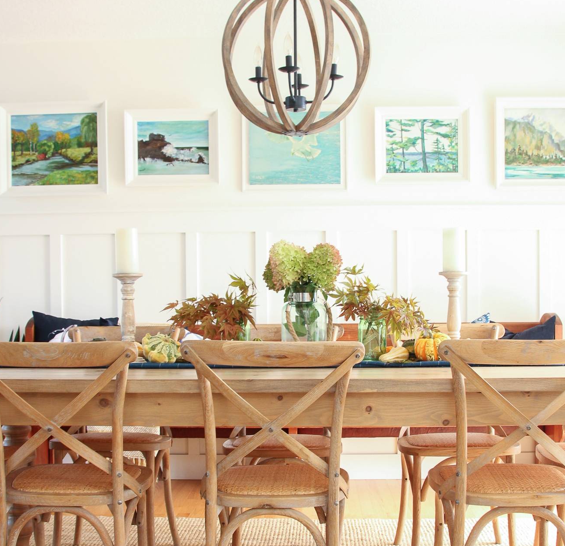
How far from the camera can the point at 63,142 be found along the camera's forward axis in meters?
3.98

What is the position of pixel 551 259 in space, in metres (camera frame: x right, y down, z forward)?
(1.66, -0.09, 3.93)

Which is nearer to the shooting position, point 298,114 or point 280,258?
point 280,258

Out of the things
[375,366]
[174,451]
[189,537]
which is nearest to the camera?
[375,366]

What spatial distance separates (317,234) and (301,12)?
130cm

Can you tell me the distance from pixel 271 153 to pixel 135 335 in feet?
6.12

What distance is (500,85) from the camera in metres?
3.96

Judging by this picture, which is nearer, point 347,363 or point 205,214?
point 347,363

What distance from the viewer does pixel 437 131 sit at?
154 inches

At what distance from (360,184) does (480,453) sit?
6.82ft

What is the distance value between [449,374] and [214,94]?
2770 mm

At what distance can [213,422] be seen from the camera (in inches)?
63.3

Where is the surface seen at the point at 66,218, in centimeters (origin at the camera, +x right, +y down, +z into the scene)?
(-135, -34, 399)

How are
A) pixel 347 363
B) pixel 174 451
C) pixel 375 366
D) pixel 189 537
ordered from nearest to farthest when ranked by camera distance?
pixel 347 363
pixel 375 366
pixel 189 537
pixel 174 451

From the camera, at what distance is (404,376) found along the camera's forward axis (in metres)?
1.70

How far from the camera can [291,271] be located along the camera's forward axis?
77.8 inches

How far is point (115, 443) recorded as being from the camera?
5.44 feet

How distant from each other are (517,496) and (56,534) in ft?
5.27

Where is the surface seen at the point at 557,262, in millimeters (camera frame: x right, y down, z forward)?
(1702, -61, 3931)

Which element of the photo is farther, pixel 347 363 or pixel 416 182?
pixel 416 182

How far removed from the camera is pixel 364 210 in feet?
12.8

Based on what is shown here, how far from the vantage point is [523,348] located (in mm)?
1527

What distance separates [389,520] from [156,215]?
2232mm
